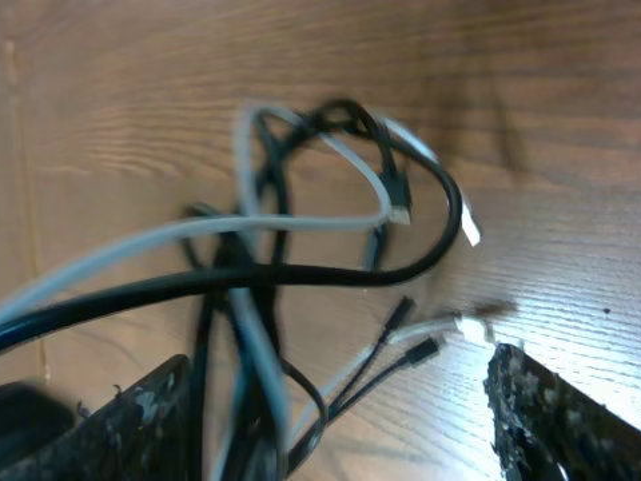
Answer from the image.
(1) How far away from the viewer does pixel (444, 193) sit?
Solution: 25.4 cm
(2) Pixel (545, 139) from pixel (444, 193), distance?
Solution: 6.1 cm
(3) If I'm looking through this camera, how far away is pixel (36, 373)?
Solution: 84.3 cm
(4) Could you estimate how far pixel (489, 87) is from the camera?
Solution: 22.8 cm
